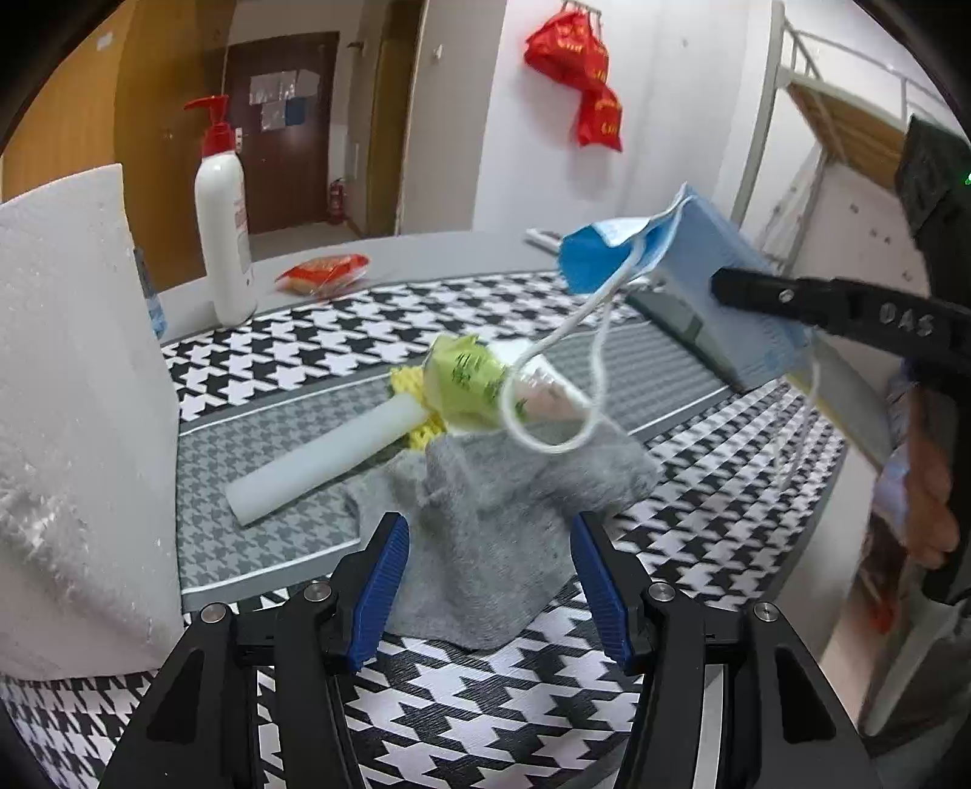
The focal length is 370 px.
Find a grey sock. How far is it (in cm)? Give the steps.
Location: (504, 516)
Edge pixels: (483, 433), (543, 610)
Span in the image = √((543 - 483)² + (610 - 433)²) = 187 px
True span ≈ 7.7 cm
Depth = focal length · true span / span in the image = 370 · 7.7 / 187 = 15.2 cm
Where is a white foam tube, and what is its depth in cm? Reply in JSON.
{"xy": [328, 456], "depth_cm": 16.5}
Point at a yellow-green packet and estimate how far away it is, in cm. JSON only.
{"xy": [468, 383], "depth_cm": 16.7}
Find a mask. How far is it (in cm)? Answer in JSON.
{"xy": [698, 286], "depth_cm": 15.1}
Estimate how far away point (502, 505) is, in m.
0.144
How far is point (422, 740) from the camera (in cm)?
9.3
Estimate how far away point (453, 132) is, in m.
1.150
